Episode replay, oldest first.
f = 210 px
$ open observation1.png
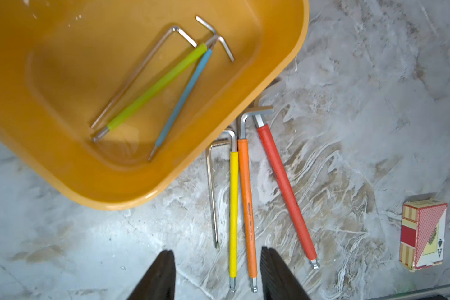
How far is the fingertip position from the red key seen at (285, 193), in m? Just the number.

0.179

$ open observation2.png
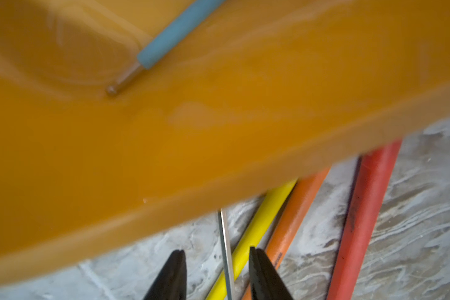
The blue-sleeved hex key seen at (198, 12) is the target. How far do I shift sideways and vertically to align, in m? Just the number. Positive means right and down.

(-0.008, -0.093)

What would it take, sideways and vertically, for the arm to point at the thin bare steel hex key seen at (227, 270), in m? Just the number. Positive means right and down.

(0.005, 0.031)

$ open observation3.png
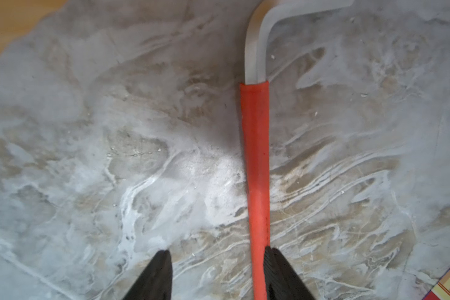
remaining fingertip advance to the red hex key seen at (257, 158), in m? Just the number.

0.035

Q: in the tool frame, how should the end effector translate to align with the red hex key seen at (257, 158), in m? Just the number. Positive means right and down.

(0.021, -0.029)

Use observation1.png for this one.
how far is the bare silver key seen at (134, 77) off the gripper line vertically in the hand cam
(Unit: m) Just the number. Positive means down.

-0.047

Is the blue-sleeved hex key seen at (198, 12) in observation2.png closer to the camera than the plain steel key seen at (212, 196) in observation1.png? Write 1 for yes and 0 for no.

1

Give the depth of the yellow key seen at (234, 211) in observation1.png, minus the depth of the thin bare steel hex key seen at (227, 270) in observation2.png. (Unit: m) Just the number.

0.117

